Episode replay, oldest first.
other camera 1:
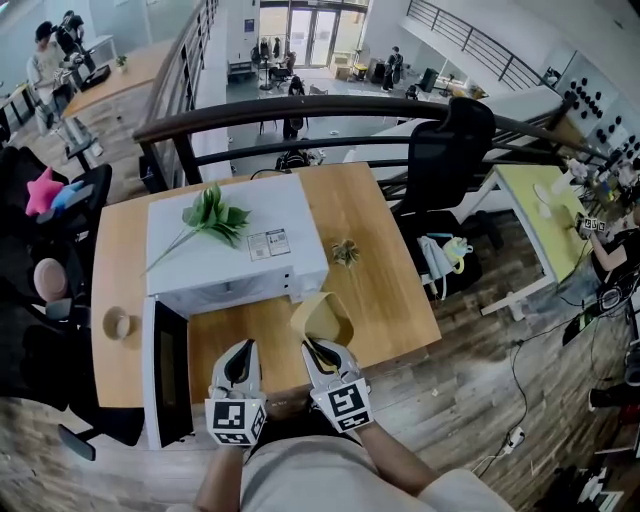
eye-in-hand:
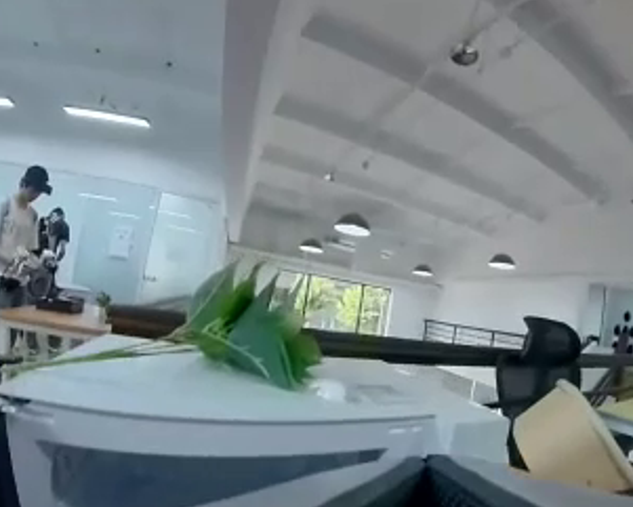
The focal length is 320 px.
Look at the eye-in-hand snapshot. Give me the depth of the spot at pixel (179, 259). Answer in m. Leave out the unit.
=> 5.03
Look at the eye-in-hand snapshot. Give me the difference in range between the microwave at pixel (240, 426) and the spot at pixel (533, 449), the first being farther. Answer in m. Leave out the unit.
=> 0.10
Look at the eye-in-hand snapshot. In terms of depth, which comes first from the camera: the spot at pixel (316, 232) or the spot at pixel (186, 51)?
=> spot at pixel (186, 51)
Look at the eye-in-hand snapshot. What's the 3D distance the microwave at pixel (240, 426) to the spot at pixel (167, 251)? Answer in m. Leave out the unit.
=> 5.26
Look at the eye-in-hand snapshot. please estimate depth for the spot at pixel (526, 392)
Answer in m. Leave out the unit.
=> 0.85
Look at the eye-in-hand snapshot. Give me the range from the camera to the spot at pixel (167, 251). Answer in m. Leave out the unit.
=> 4.98
